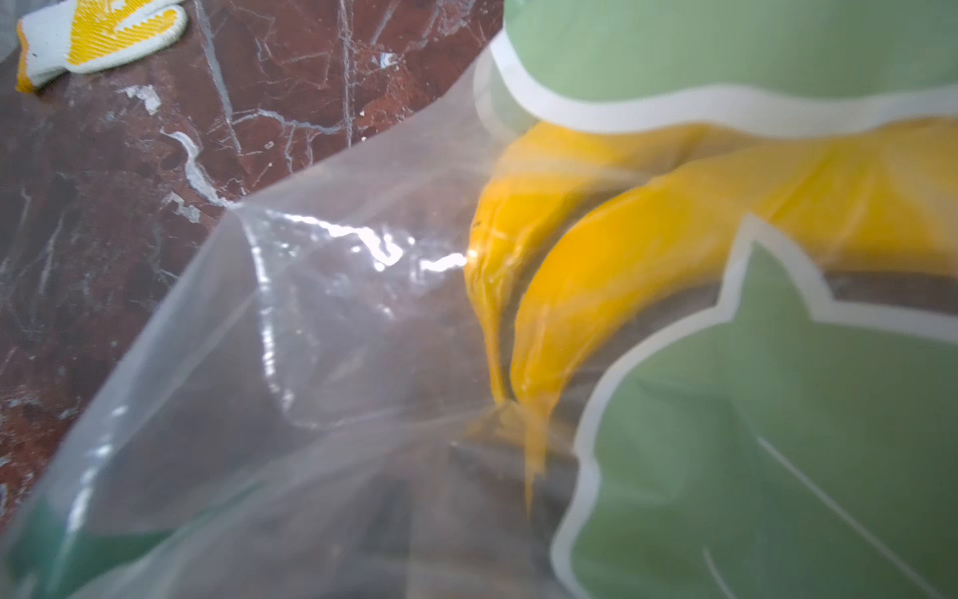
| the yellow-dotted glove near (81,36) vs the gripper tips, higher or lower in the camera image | higher |
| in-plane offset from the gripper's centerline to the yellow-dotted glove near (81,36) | left 308 mm / up 145 mm |
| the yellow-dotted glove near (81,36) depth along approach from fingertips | 260 mm |
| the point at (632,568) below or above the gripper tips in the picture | below |
